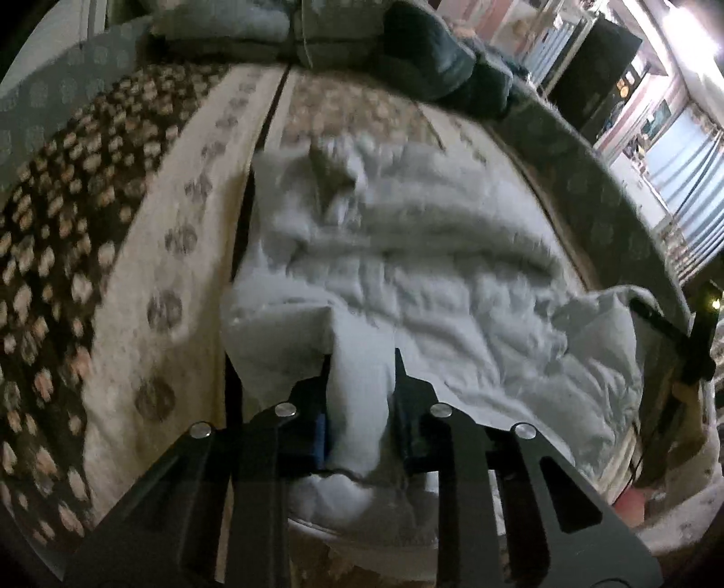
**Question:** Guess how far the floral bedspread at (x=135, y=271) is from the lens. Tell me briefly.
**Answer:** 25.2 centimetres.

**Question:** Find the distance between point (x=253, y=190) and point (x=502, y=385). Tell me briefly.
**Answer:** Around 40.5 centimetres.

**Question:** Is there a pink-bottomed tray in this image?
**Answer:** No.

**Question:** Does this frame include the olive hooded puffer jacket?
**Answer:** No.

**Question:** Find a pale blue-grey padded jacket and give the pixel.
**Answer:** (x=452, y=289)

